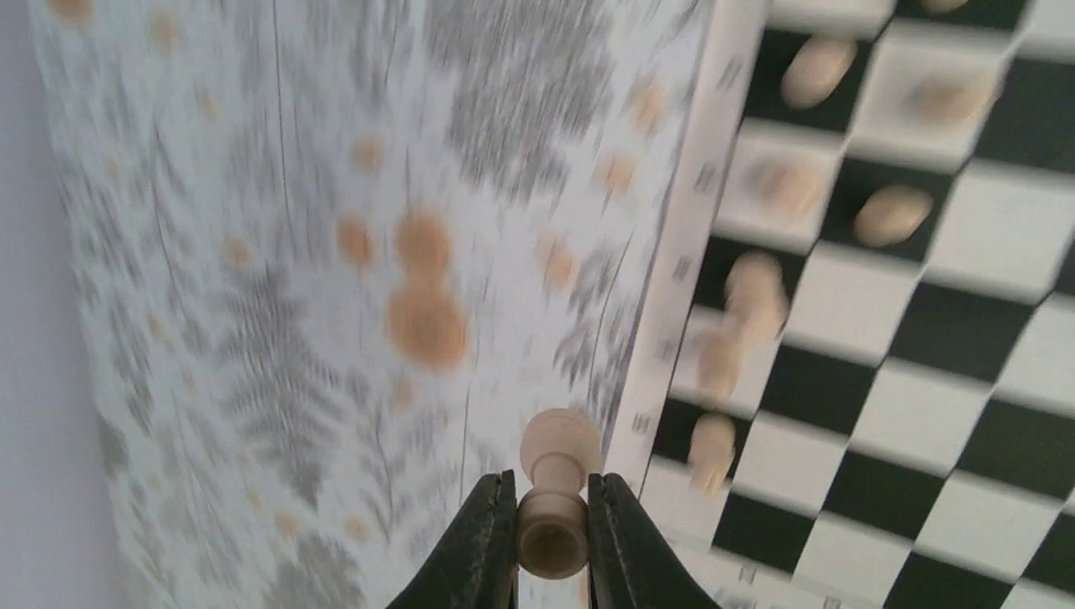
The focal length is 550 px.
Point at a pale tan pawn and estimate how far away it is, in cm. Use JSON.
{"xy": [710, 457], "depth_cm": 21.7}
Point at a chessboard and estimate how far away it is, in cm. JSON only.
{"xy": [894, 497], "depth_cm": 22.2}
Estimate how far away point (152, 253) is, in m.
0.325
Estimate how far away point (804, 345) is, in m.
0.216
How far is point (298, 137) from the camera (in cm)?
26.7
